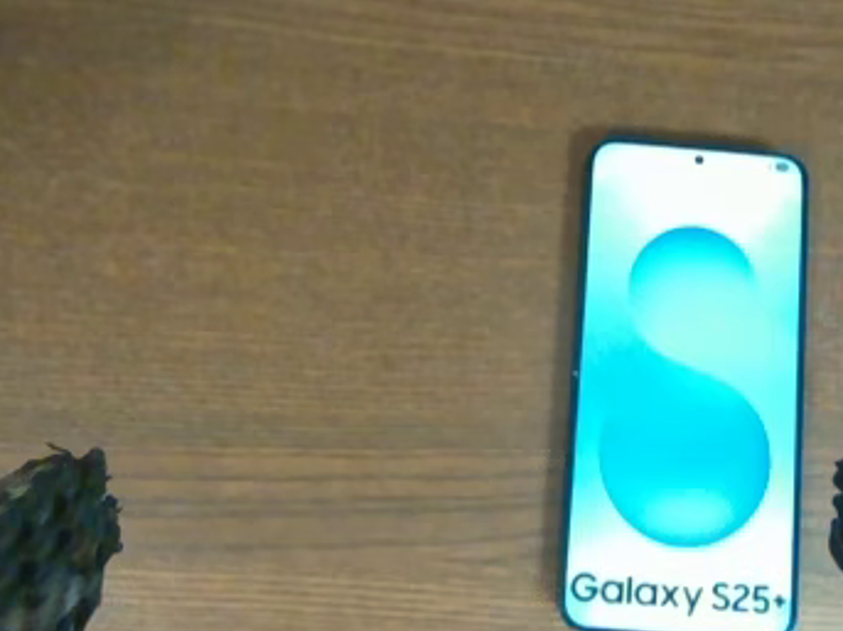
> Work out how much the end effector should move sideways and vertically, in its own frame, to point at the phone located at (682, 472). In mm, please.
62 right and 112 down
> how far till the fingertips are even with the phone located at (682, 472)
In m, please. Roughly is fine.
0.12
